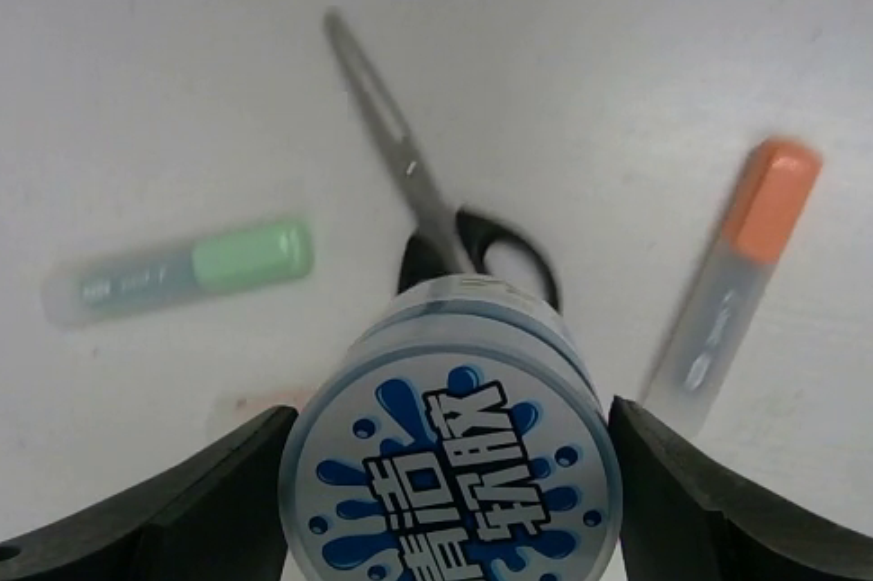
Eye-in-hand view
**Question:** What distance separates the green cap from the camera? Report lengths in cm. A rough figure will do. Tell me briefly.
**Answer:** It's 28 centimeters away.

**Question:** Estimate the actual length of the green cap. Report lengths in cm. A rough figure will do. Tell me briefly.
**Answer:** close to 5 centimeters

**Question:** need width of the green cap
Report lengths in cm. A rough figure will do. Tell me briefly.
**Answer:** About 2 centimeters.

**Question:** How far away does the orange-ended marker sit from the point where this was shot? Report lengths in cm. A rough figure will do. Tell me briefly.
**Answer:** 26 centimeters or so.

